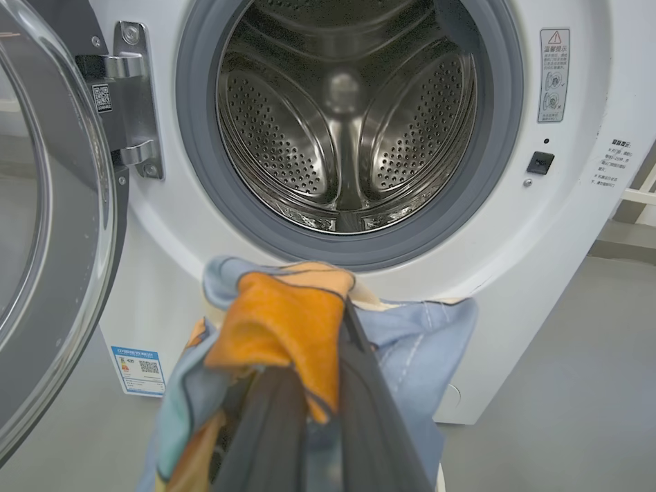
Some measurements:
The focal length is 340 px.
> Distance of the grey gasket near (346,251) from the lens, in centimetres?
41.9 centimetres
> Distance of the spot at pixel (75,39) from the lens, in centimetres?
22.4 centimetres
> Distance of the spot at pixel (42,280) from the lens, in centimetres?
22.1 centimetres
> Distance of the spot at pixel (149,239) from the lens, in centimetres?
37.8 centimetres
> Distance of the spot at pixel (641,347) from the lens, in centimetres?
84.5 centimetres
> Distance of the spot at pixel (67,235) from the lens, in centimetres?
21.4 centimetres
